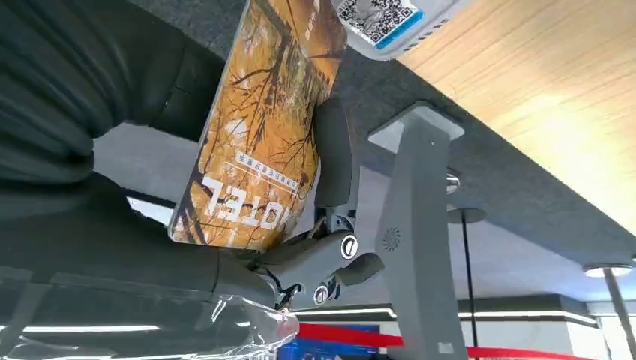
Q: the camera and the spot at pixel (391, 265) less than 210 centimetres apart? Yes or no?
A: Yes
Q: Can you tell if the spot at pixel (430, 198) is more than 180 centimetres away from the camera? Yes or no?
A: No
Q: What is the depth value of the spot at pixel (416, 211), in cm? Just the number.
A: 117.3
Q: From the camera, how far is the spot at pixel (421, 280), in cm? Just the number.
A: 107.8
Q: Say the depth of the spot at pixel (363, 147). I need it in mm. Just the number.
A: 1549
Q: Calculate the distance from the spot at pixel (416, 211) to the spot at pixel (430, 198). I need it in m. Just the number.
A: 0.093
